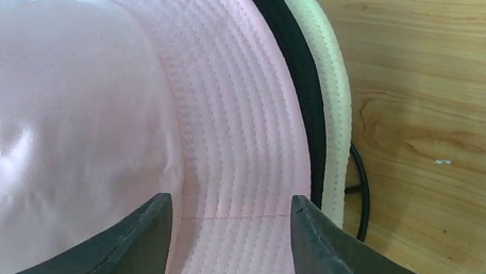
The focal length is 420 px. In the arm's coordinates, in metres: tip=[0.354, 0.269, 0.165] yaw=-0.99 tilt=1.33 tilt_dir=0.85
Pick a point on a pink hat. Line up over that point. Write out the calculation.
Pink hat: pixel (67, 106)
Where the gripper would land: (422, 242)
Error right in the picture ≈ -0.037 m
Error up in the picture ≈ 0.036 m
Picture right, in the arm's axes = (cos(yaw), sin(yaw)) = (cos(-0.99), sin(-0.99)) = (0.549, -0.836)
Picture up, in the arm's axes = (-sin(yaw), cos(yaw)) = (0.836, 0.549)
Move = error right × picture right + error up × picture up = -0.037 × (0.549, -0.836) + 0.036 × (0.836, 0.549) = (0.010, 0.051) m
Target = tip + move = (0.354, 0.269) + (0.010, 0.051) = (0.364, 0.320) m
Length of the move = √(0.010² + 0.051²) = 0.052 m
Lined up before the move (within 0.02 m)? 0.052 ≥ 0.02, so no
